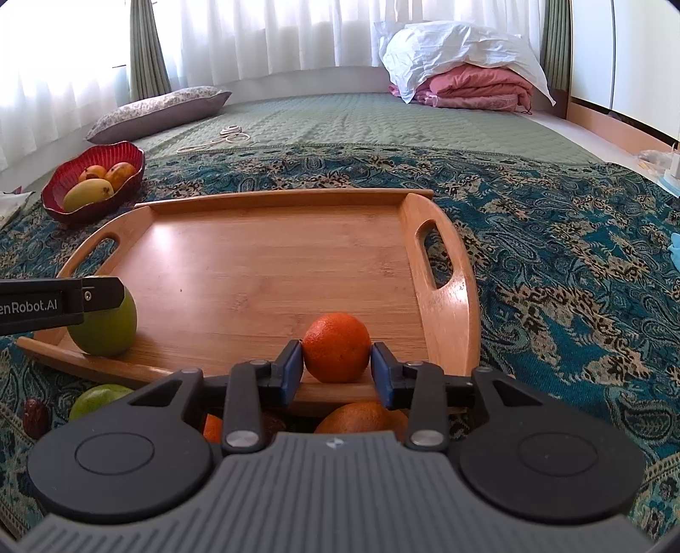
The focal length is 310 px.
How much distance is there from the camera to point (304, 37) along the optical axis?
1285 mm

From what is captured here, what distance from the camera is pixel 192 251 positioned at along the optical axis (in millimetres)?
294

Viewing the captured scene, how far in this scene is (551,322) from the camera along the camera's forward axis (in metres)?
0.201

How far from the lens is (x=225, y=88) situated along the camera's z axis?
1458mm

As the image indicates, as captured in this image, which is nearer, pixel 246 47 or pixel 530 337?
pixel 530 337

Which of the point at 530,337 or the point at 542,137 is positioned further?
the point at 542,137

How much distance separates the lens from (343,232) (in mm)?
306

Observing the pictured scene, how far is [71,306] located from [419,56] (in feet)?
4.503

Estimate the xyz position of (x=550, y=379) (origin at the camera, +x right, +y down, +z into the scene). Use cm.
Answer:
(14.0, 7.0, 16.3)

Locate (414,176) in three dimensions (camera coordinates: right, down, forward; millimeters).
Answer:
(115, -138, 439)

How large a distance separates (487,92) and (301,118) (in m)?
0.785

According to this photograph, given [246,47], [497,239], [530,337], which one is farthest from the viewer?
[246,47]

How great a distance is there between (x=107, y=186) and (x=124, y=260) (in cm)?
23.3

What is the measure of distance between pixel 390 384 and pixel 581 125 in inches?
66.54

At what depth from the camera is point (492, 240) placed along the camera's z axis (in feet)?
0.971

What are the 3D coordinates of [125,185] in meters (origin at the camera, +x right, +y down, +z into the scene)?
(-0.346, -0.141, 0.426)

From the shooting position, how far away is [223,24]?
122.5 cm

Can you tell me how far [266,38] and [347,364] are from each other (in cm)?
173.5

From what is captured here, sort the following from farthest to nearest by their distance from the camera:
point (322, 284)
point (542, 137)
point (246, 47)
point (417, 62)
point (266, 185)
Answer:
point (246, 47) > point (417, 62) > point (542, 137) > point (266, 185) > point (322, 284)

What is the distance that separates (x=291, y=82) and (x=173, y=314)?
5.244ft

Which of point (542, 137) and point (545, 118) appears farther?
point (545, 118)

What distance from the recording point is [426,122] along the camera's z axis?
2.684ft

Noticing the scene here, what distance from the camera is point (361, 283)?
0.246 metres
